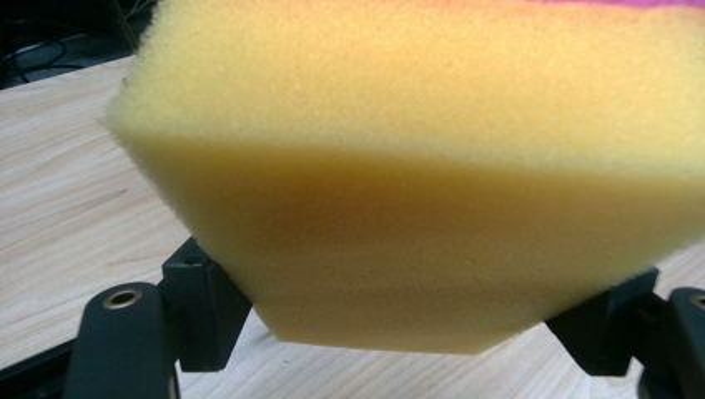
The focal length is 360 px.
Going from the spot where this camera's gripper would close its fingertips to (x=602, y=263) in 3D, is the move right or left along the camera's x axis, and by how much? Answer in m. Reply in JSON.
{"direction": "right", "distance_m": 0.025}

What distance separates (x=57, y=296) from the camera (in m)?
0.220

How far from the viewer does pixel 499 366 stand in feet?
0.682

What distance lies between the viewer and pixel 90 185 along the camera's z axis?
0.271 metres

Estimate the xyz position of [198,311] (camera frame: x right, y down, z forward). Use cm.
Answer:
(-3.0, 2.1, 6.9)

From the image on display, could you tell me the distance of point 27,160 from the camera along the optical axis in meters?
0.282

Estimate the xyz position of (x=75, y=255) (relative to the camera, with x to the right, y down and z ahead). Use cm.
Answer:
(-18.3, 3.7, 23.7)

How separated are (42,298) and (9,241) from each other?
0.056 meters

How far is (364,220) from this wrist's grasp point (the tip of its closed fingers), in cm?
7.1

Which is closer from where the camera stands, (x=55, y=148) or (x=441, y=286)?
(x=441, y=286)

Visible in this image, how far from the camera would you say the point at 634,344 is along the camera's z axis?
0.223ft

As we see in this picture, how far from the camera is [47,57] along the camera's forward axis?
4.777 ft

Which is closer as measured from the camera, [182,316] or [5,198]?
[182,316]

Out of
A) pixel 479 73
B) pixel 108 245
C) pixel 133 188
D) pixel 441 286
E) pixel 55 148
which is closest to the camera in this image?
pixel 479 73

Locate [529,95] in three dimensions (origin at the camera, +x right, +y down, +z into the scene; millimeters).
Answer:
(17, -10, 34)

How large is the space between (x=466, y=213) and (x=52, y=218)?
1.015 ft

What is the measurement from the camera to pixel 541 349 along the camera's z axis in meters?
0.214

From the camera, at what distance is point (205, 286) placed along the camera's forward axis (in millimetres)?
67

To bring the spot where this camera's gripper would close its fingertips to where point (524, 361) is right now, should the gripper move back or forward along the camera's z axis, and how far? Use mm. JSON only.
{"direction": "forward", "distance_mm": 97}

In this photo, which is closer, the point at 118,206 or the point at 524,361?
the point at 524,361

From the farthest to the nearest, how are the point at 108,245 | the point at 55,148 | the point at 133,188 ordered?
the point at 55,148, the point at 133,188, the point at 108,245

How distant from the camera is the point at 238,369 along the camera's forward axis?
201 millimetres

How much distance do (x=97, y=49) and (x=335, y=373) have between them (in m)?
1.837

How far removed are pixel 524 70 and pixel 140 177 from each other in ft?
0.993

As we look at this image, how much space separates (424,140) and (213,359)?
66 millimetres

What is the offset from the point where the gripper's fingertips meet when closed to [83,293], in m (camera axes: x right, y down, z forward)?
(-0.176, 0.051, 0.109)
